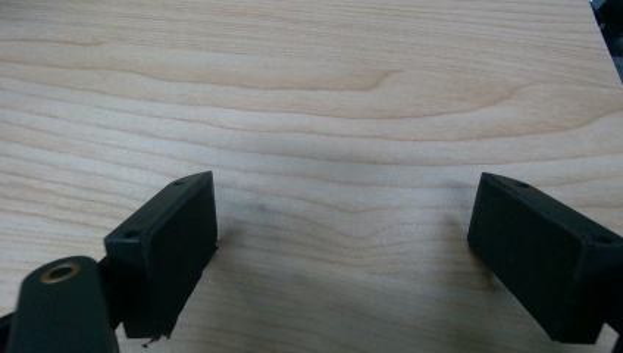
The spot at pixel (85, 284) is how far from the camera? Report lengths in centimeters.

I'd estimate 5.5cm.

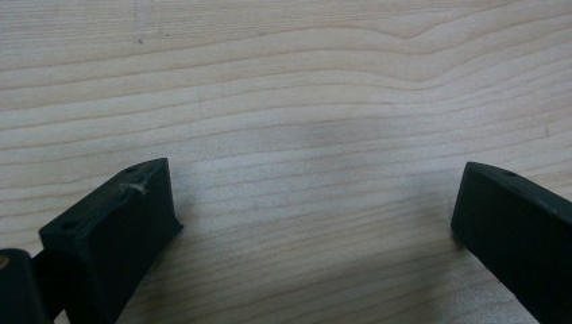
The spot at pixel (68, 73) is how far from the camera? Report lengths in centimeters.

I'd estimate 12.4cm.

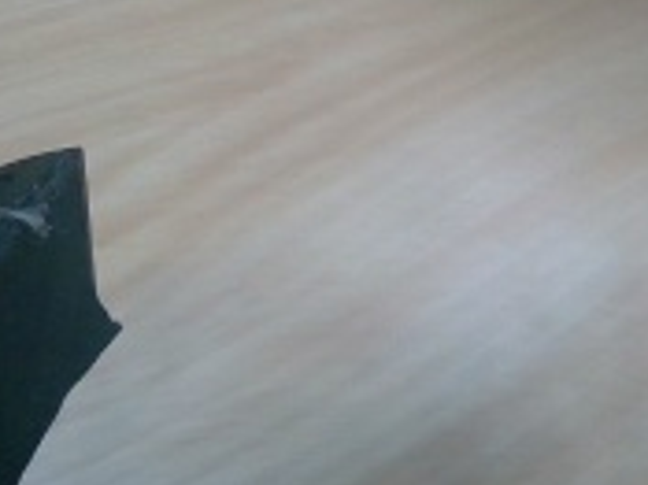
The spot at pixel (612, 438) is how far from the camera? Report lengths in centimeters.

I'd estimate 13.6cm.

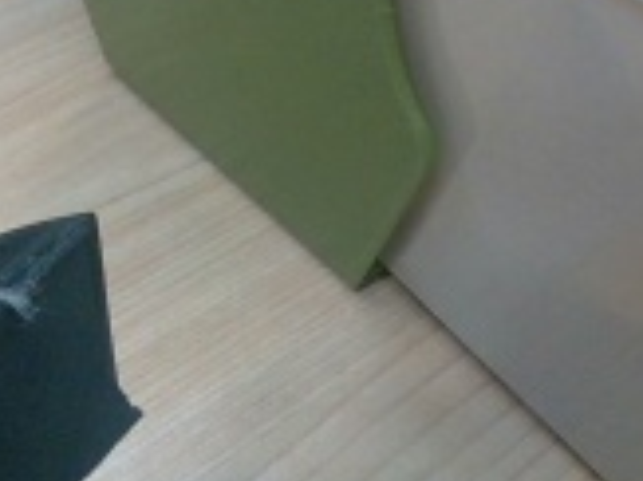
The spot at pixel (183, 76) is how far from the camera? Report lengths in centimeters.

I'd estimate 22.1cm.

